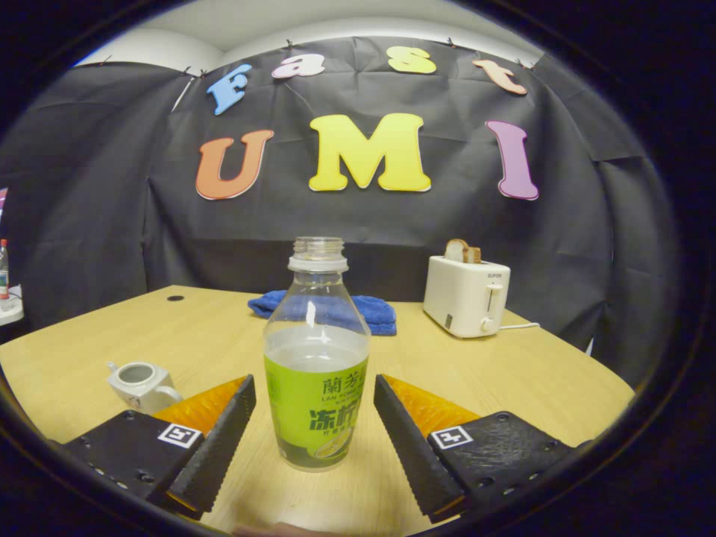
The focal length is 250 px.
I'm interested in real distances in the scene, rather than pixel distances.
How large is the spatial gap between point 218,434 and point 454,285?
0.478 metres

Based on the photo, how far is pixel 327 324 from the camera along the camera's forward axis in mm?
120

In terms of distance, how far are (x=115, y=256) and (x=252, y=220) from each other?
70.2cm

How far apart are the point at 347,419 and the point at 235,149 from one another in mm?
989

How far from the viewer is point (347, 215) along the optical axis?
67.8cm

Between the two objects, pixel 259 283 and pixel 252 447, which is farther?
pixel 259 283

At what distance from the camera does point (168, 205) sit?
0.756 meters

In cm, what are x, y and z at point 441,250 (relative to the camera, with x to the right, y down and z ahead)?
(23.9, -5.8, 64.7)

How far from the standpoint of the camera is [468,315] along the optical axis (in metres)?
0.431

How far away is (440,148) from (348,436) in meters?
0.771

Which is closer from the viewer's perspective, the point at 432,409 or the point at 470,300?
the point at 432,409

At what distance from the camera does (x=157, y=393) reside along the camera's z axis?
0.383ft

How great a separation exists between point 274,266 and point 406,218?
436mm

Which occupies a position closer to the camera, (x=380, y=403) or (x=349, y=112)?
(x=380, y=403)

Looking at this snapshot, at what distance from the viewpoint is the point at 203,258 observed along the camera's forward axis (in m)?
0.759

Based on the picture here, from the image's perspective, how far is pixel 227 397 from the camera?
9.8cm

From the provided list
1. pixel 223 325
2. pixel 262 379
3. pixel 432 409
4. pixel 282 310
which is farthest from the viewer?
pixel 223 325

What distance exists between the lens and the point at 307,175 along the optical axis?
27.20 inches

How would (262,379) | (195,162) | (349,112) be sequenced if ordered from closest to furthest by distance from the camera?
(262,379), (349,112), (195,162)

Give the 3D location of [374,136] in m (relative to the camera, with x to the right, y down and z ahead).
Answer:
(0.070, -0.469, 0.644)

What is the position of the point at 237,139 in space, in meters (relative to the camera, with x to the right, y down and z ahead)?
(-0.448, -0.592, 0.726)

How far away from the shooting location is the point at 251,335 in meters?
0.389

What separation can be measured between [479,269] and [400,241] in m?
0.283
